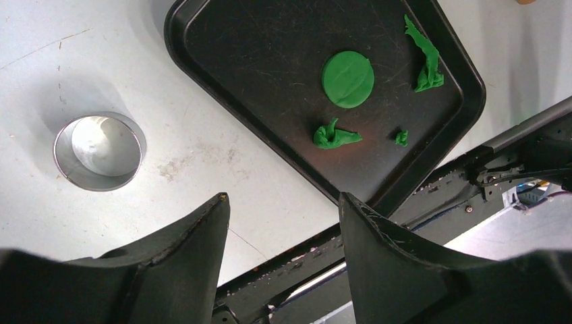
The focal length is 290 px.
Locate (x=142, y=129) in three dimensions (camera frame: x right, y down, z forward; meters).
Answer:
(-0.146, -0.033, 0.290)

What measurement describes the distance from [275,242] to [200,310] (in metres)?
0.279

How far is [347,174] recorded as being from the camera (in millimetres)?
374

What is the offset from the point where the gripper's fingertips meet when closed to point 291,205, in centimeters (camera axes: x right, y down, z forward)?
(0.6, 3.6, 21.5)

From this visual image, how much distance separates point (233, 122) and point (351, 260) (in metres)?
0.226

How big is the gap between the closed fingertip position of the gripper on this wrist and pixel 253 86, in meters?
0.190

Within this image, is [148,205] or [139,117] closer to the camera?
[139,117]

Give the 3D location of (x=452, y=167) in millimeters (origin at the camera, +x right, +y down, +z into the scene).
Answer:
(241, 6, 424)

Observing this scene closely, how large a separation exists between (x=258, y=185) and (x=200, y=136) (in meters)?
0.088

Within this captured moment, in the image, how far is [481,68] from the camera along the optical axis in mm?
387

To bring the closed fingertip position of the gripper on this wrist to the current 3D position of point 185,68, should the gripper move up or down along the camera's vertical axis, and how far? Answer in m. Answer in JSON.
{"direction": "up", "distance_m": 0.103}

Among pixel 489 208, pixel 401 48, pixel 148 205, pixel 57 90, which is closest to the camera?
pixel 57 90

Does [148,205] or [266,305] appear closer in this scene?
[148,205]

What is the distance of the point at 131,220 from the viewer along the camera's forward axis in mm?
313

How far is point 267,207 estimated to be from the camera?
0.356 m

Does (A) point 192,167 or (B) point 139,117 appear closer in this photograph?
(B) point 139,117

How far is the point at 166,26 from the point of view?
0.250 m

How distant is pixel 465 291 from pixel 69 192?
1.130 ft

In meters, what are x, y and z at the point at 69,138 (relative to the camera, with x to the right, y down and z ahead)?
(-0.206, -0.023, 0.270)

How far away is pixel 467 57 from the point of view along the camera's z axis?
347 mm

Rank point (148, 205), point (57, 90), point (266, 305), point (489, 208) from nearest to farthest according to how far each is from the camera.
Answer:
point (57, 90)
point (148, 205)
point (266, 305)
point (489, 208)

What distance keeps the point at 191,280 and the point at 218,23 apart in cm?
26.0

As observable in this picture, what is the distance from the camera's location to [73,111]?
0.268m

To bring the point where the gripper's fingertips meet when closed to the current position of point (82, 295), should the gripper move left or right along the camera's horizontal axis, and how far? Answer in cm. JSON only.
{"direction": "left", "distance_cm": 3.1}

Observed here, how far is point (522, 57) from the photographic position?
401mm

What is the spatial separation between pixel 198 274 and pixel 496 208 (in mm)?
529

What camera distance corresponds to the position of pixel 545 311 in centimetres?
3.6
